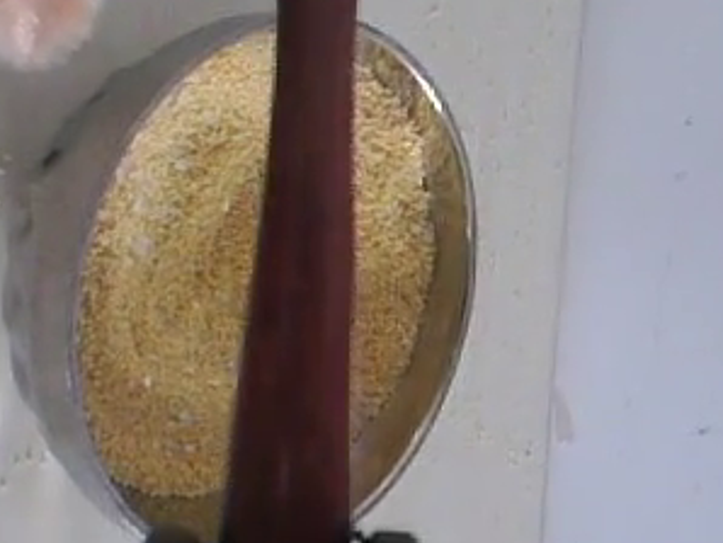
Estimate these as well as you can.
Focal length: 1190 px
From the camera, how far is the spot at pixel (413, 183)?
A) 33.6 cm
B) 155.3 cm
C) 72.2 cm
A
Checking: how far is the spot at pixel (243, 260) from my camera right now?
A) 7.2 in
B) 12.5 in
B
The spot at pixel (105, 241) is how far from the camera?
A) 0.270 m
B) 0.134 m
A
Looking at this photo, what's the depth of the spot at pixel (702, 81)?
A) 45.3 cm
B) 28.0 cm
A
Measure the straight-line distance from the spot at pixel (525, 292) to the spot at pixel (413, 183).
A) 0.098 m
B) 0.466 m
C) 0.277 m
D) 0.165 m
D
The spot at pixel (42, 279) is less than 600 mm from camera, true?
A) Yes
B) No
A
